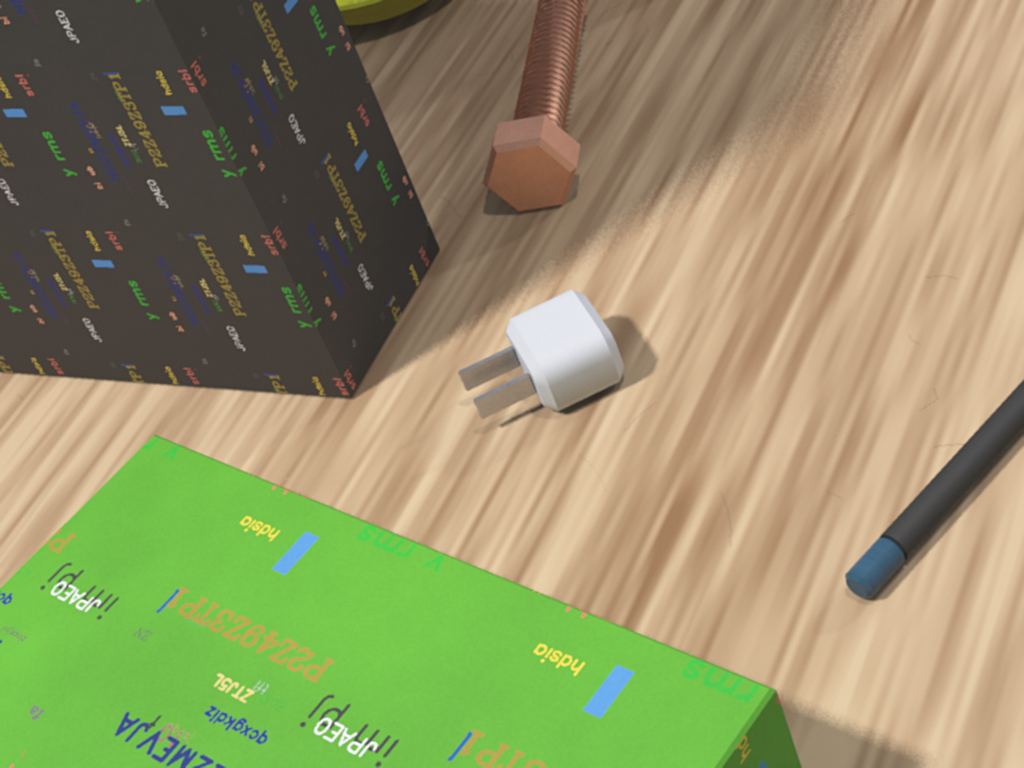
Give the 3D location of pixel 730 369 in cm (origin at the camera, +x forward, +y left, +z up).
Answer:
(44.8, -5.5, 0.4)

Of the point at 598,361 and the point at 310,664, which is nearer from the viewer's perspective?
the point at 310,664

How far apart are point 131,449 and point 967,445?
0.761 feet

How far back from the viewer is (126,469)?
427mm

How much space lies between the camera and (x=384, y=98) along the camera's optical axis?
1.947 feet

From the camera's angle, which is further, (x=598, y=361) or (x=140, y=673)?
(x=598, y=361)

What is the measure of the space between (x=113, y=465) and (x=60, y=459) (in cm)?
1.9

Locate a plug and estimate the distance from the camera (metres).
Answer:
(549, 357), 0.445 metres

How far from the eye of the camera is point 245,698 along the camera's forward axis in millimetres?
361

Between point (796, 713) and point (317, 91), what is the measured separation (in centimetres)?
20.4

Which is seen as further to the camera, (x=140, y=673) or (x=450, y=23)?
(x=450, y=23)

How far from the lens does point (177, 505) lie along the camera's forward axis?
41.1 cm

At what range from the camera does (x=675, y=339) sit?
0.462 m

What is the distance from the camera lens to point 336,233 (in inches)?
18.57

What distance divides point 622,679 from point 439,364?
165mm

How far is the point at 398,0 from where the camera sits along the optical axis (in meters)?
0.607

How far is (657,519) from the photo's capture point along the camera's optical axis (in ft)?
1.371

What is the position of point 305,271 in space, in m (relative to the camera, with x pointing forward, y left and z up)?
(0.460, 0.054, 0.029)
